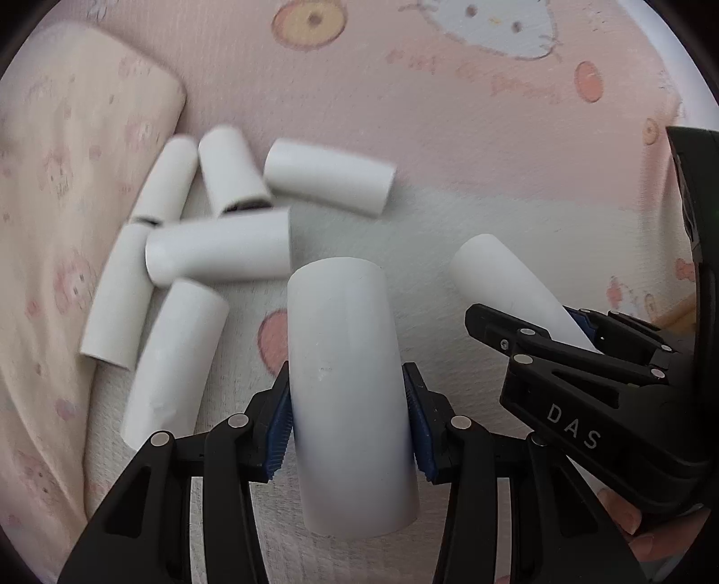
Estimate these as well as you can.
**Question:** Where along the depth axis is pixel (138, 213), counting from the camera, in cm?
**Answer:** Approx. 16.2 cm

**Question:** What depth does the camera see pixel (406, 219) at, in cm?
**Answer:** Approx. 25.9 cm

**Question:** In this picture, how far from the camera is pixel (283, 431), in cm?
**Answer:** Approx. 8.7 cm

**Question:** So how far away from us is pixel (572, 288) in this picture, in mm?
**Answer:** Approx. 255 mm

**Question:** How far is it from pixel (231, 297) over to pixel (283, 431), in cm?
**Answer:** Approx. 13.6 cm

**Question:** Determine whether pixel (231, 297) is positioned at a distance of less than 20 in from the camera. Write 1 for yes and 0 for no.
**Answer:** 1

